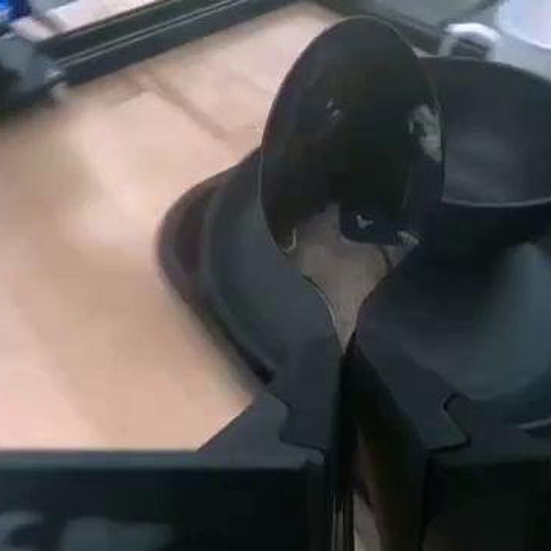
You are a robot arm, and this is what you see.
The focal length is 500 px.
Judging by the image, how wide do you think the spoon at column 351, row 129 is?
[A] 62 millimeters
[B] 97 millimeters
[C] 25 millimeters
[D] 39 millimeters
D
